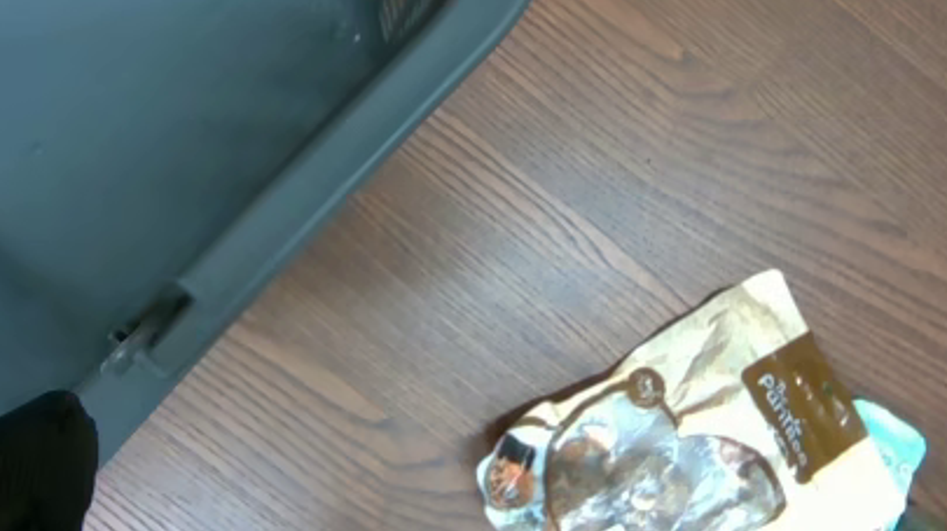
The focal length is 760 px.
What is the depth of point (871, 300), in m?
0.482
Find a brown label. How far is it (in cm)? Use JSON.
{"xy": [800, 396], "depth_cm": 45.4}
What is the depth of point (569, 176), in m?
0.463
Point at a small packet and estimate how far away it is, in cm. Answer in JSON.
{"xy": [707, 457], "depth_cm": 44.1}
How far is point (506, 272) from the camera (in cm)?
45.5
